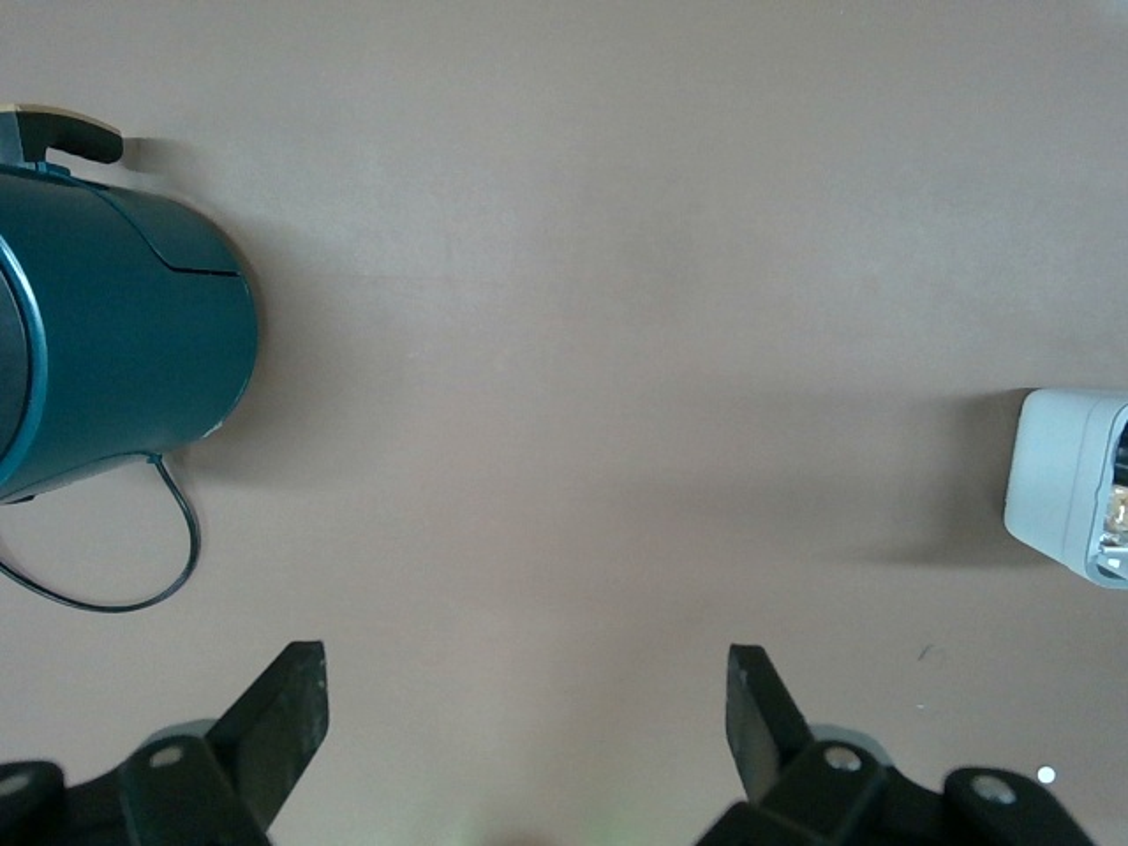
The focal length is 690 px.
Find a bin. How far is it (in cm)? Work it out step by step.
Location: (1060, 476)
Opposite edges: (1065, 390), (1065, 564)
Span in the image = 564 − 390 = 174 px
Real span ≈ 14.4 cm
Depth = focal length × real span / span in the image = 690 × 14.4 / 174 = 57.1 cm
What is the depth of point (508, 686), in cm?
67.7
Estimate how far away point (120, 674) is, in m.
0.684
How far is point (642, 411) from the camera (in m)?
0.627
